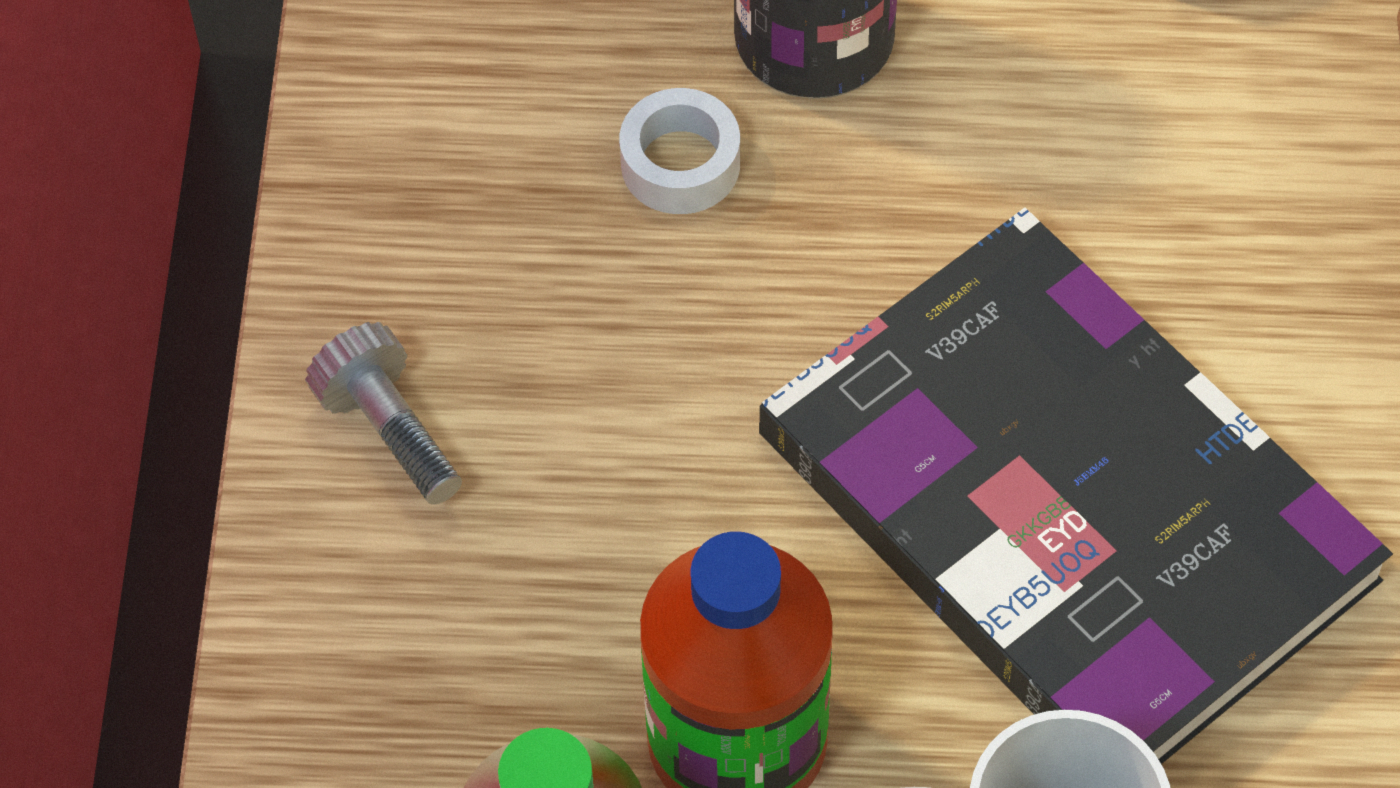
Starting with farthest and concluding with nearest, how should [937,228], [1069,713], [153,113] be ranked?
[153,113] > [937,228] > [1069,713]

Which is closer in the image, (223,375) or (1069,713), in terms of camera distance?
(1069,713)

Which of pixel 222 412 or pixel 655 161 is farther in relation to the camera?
pixel 222 412

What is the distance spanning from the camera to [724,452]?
1288 millimetres

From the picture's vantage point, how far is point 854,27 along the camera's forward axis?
1.33 metres

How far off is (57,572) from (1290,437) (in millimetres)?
798

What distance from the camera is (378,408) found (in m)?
1.27

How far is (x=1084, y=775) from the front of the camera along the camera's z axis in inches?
45.73

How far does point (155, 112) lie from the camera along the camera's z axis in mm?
2058

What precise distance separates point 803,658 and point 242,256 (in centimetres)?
105.3

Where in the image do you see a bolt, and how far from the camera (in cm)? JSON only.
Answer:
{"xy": [371, 389], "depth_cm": 127.3}

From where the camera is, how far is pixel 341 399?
4.219ft

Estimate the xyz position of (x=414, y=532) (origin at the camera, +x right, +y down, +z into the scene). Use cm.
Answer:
(-10.8, 5.3, 127.3)

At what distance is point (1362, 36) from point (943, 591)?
0.32 meters

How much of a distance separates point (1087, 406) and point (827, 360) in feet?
0.33

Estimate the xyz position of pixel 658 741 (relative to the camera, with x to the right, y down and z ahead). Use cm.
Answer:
(-1.5, 12.3, 119.1)

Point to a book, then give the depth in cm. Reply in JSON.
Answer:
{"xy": [1072, 492], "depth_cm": 125.2}

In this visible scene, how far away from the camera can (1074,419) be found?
1267 mm

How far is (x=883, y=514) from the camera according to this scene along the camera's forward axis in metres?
1.25
